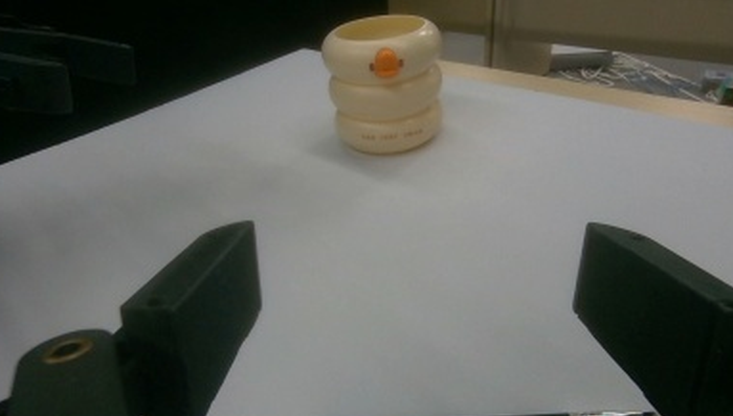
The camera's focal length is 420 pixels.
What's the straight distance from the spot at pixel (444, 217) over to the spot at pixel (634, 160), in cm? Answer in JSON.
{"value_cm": 16.6}
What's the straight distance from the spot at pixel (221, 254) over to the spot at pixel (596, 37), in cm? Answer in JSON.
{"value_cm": 173.6}
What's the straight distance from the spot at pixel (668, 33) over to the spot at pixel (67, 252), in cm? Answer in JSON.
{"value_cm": 168.1}
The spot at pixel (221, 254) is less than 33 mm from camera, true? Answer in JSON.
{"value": false}
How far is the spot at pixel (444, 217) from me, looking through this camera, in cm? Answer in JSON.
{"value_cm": 29.7}
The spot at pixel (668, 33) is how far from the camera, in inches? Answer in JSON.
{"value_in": 52.0}
